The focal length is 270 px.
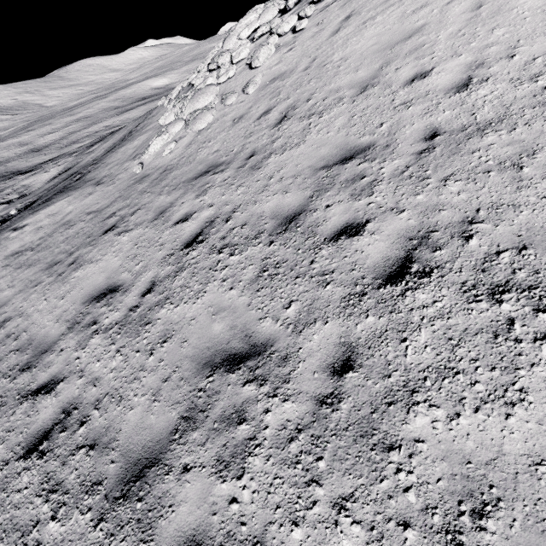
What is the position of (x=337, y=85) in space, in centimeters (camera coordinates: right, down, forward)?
(164, -478, 696)

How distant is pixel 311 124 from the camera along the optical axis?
21.5 ft

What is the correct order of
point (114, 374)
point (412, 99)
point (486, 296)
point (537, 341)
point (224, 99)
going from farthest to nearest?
point (224, 99) > point (412, 99) > point (114, 374) > point (486, 296) > point (537, 341)

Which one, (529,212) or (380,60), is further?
(380,60)

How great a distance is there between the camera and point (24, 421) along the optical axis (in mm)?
4637

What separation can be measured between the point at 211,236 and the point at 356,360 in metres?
3.82

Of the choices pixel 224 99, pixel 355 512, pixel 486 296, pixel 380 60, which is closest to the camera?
pixel 355 512

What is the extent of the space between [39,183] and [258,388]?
3380 cm

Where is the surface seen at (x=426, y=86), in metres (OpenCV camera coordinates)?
(3.05, -3.69, 5.41)

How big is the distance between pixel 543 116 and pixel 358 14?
300 inches

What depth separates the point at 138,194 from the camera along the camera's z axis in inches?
362

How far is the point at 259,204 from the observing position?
18.3 feet

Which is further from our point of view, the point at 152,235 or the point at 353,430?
the point at 152,235

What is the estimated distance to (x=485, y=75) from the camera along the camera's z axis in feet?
16.0

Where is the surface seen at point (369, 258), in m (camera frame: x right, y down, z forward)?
(1.31, -0.20, 3.71)

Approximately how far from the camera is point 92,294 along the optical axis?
6.28m

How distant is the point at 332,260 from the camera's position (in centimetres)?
396

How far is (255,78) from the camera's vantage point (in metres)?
9.65

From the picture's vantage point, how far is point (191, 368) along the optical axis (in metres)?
3.87

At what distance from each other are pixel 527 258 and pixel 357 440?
8.52 feet

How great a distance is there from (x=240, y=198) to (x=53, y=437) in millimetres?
5249

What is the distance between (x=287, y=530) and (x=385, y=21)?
11022mm

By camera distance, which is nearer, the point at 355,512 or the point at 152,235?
the point at 355,512
